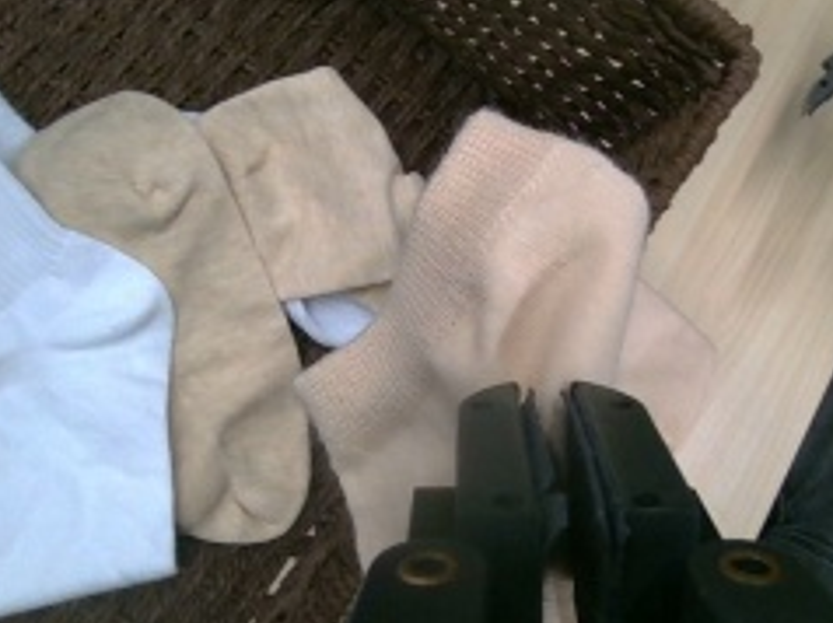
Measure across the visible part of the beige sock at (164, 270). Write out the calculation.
Actual size ≈ 16.5 cm
Endpoints: (88, 106), (283, 529)
Size in the image = √((283 - 88)² + (529 - 106)²) = 466 px
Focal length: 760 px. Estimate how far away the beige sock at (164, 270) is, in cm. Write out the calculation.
Distance from the camera = focal length × actual size / size in the image = 760 × 16.5 / 466 = 26.9 cm
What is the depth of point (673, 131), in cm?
25.7
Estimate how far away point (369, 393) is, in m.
0.15
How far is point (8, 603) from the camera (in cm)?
25.2
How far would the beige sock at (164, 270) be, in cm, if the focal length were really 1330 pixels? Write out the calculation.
Distance from the camera = focal length × actual size / size in the image = 1330 × 16.5 / 466 = 47.1 cm
